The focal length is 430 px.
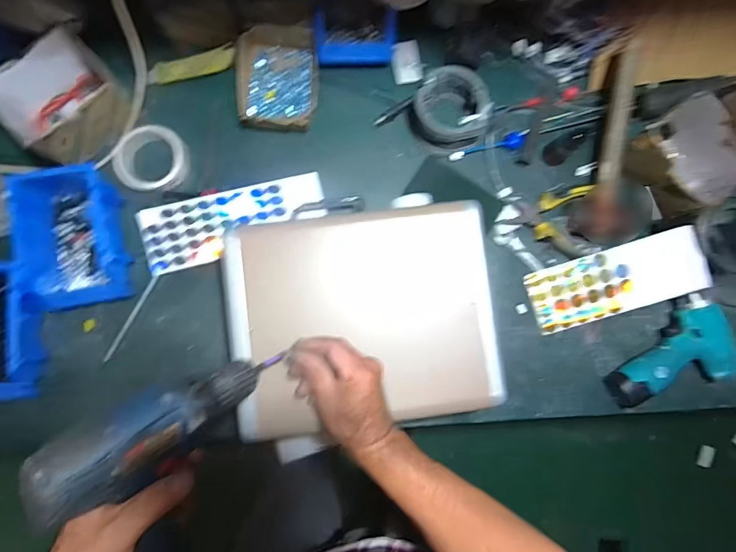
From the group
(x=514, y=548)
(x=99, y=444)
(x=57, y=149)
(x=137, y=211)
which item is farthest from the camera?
(x=137, y=211)

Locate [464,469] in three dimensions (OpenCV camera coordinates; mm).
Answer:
(374, 746, 1662)

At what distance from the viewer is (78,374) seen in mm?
650

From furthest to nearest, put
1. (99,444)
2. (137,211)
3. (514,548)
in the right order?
1. (137,211)
2. (514,548)
3. (99,444)

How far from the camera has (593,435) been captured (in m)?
1.47

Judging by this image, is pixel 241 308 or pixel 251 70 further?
pixel 251 70

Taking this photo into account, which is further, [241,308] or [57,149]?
[57,149]

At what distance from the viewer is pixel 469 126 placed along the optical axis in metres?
0.62

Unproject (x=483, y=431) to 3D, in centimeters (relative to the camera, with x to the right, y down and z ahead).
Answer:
(44.6, 59.6, 165.4)

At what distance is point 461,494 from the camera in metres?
0.40

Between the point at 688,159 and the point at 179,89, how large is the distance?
0.80 meters

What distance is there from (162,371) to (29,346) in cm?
16.6

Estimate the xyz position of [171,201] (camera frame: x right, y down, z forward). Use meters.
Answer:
(-0.301, -0.114, 0.672)

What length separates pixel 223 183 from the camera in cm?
68.8

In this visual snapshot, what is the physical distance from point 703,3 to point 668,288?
40.1cm

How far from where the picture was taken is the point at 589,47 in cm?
64.3

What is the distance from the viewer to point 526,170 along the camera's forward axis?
0.68 m

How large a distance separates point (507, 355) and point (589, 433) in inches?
41.88

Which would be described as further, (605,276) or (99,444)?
(605,276)

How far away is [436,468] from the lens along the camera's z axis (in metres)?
0.43

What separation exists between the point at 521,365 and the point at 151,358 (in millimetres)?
562

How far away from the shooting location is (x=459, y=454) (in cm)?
166.1

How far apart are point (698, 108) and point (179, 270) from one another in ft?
2.64
